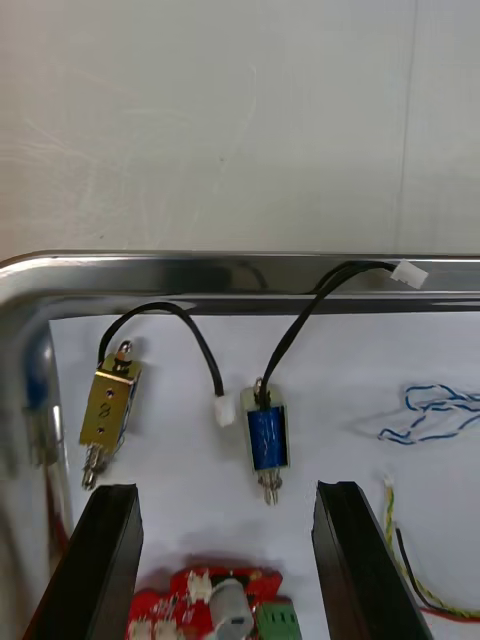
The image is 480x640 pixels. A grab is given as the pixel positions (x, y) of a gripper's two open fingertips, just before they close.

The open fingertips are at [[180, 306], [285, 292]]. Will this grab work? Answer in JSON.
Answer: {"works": false, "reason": "misses"}

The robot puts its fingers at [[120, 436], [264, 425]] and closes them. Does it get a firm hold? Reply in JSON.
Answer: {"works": false, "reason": "finger_hits_object"}

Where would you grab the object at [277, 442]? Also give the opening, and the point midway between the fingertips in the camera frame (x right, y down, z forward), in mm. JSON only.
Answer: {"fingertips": [[218, 428], [313, 418]], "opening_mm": 38, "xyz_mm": [14, 45, 156]}

